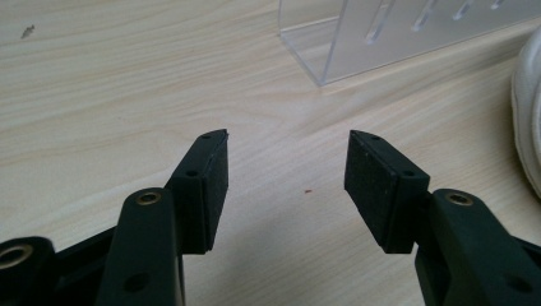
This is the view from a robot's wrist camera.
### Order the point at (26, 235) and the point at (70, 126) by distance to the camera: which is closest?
The point at (26, 235)

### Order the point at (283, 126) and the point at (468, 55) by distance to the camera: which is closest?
The point at (283, 126)

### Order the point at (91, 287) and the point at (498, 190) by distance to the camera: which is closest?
The point at (91, 287)

